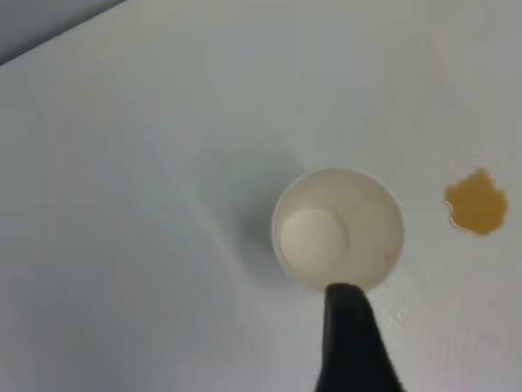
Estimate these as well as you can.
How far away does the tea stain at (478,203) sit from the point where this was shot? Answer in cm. approximately 49.1 cm
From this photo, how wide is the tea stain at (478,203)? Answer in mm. approximately 52 mm
